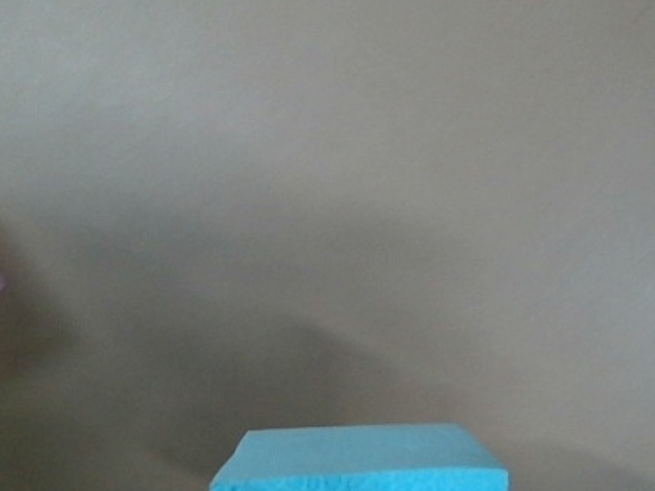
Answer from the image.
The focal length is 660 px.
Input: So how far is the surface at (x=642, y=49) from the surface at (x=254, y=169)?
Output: 16.4 centimeters
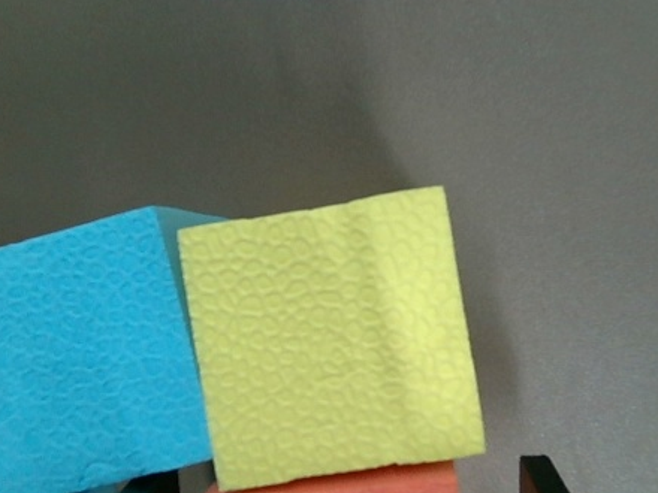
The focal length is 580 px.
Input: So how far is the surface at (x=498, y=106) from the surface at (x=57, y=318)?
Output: 13.7 centimeters
